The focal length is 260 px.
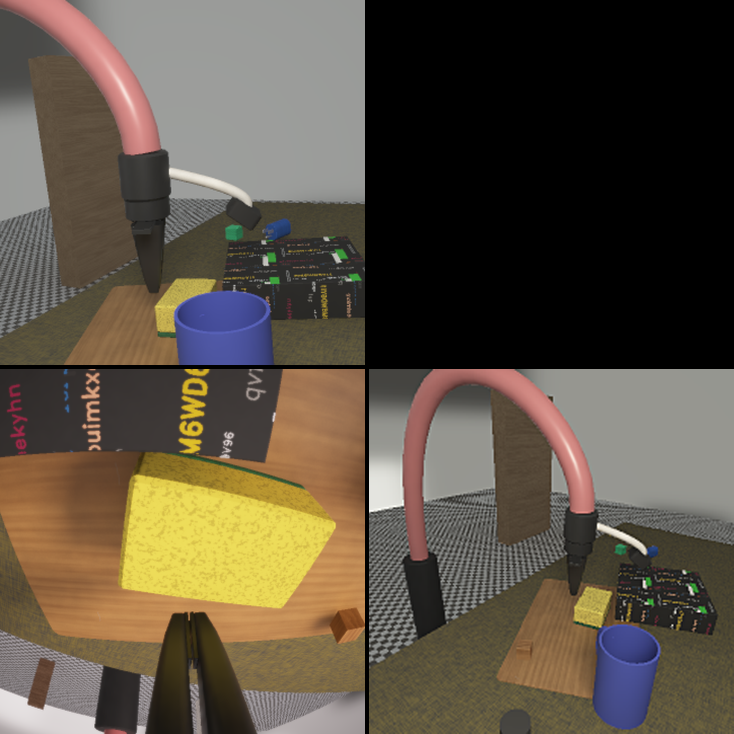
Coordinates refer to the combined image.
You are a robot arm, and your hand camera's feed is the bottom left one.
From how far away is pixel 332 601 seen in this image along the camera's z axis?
0.649 ft

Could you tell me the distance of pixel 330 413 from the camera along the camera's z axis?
103mm

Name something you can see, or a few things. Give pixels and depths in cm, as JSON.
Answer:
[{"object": "cube", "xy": [347, 625], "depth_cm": 19.3}, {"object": "sponge", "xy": [218, 531], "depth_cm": 10.0}]

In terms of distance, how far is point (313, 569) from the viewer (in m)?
0.171

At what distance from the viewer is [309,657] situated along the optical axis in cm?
26.8

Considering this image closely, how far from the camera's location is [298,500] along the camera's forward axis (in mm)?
107

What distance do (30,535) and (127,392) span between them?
0.124 m

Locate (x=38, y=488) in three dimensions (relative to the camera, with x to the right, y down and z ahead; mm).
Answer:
(-81, -36, 126)

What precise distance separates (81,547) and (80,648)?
0.449 feet

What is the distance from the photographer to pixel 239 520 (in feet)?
0.317

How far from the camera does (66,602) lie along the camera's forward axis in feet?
0.616

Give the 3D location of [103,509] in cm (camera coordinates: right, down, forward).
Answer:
(-4.4, -2.3, 13.7)

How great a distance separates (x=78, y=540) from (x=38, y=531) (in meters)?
0.027

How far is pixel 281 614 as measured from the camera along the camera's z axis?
0.670ft
